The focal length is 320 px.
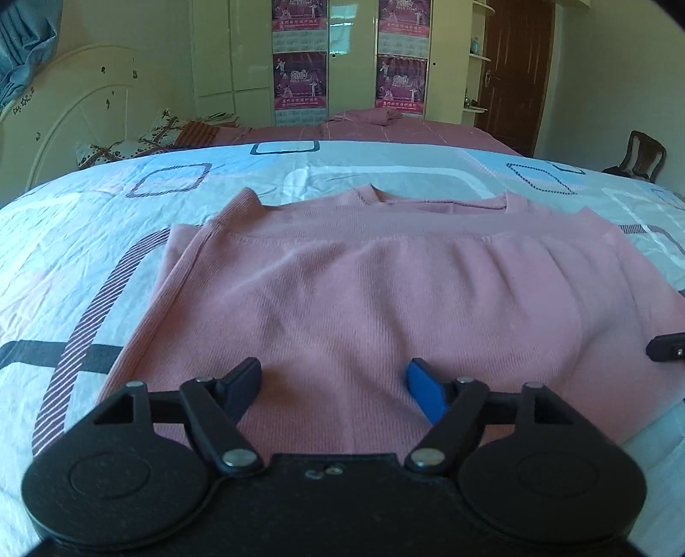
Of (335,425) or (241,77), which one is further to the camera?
(241,77)

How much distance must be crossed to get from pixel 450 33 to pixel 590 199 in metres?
2.266

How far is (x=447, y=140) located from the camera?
4.578ft

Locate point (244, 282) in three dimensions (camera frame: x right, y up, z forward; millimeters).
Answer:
(-61, 6, 207)

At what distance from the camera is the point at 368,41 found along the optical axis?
1773mm

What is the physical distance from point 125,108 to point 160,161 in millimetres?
1075

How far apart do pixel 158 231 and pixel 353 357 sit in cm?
23.3

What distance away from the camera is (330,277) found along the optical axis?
0.680ft

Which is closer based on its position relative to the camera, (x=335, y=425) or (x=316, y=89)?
(x=335, y=425)

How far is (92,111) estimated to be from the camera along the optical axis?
81.3 cm

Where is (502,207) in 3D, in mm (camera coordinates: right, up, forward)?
(190, 94, 318)

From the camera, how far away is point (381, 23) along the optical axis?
167.4 centimetres

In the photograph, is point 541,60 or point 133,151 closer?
point 133,151

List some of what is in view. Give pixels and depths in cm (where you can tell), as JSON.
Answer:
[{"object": "pink bedspread", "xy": [407, 129], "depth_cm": 151.1}, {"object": "patterned bedsheet", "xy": [64, 240], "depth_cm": 26.5}, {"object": "chair", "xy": [642, 154]}, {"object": "brown door", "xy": [518, 69], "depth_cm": 220.5}, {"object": "white headboard", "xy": [64, 112]}]

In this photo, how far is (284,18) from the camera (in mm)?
1607

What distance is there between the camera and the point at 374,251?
22.2 cm

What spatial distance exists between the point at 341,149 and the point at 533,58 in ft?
11.023

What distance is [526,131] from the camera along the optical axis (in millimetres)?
2659
